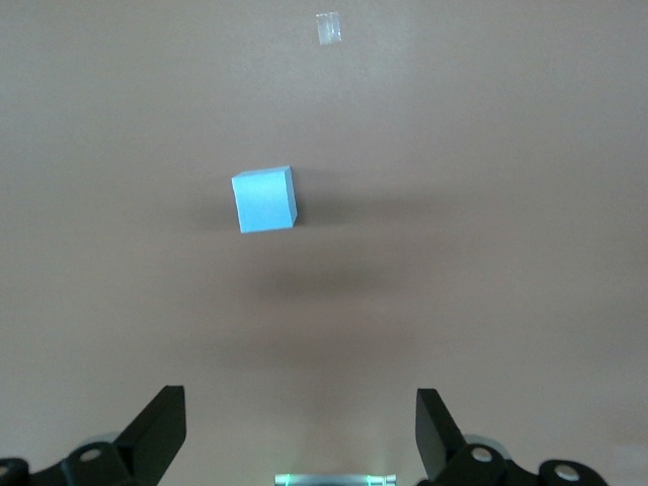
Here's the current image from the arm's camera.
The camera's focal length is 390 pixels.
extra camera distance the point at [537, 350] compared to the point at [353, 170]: 75 mm
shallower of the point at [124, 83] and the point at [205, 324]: The point at [124, 83]
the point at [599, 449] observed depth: 599 mm
